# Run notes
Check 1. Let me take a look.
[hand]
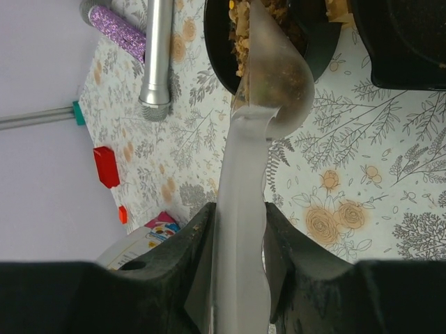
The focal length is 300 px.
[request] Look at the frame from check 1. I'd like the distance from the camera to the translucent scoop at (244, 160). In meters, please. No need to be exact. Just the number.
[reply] 0.14
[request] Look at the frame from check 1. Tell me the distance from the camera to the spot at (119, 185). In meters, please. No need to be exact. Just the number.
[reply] 0.84
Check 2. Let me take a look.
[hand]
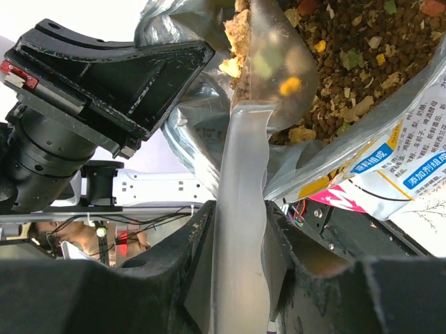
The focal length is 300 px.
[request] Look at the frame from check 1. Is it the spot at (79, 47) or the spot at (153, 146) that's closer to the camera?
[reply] spot at (153, 146)
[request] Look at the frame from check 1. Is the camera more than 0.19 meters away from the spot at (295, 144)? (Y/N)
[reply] Y
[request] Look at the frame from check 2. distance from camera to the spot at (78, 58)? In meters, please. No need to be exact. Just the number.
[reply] 0.20
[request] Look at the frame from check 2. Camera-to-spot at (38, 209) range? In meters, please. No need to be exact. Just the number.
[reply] 0.28
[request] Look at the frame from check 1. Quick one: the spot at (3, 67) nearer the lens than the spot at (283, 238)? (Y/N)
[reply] N
